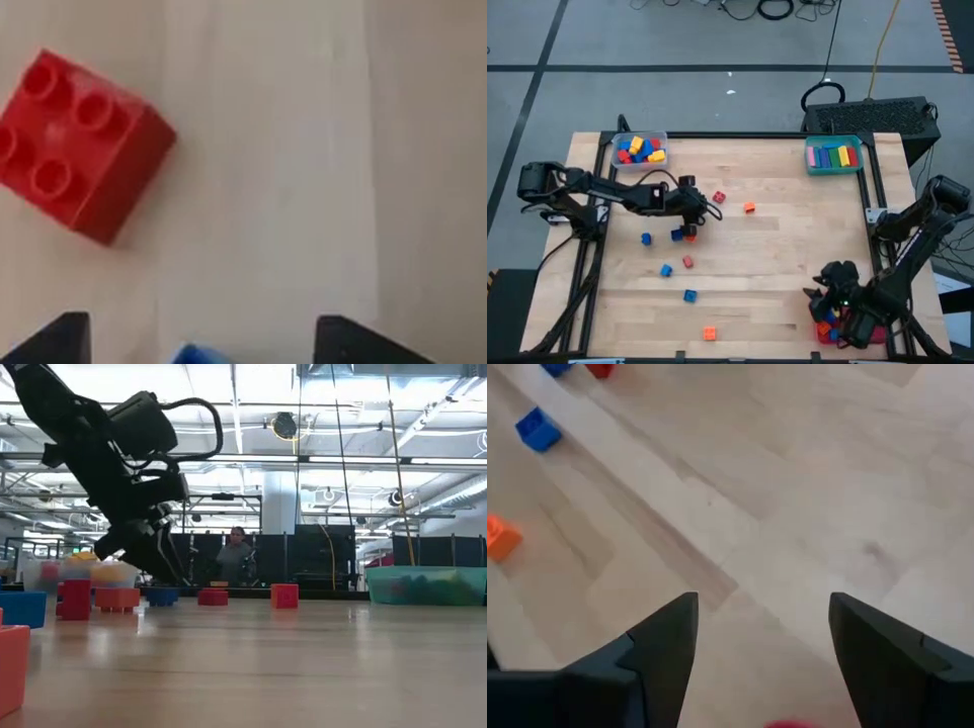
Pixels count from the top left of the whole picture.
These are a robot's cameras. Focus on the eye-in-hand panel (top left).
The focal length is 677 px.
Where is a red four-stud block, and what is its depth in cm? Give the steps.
Pixel: (74, 146)
Endpoints: (7, 104), (146, 188)
Span in the image = sqrt((146 - 7)^2 + (188 - 104)^2) = 162 px
True span: about 3.6 cm
Distance = focal length * true span / span in the image = 677 * 3.6 / 162 = 15.0 cm
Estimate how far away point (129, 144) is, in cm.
14.2
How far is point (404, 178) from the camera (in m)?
0.14
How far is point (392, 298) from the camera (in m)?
0.13
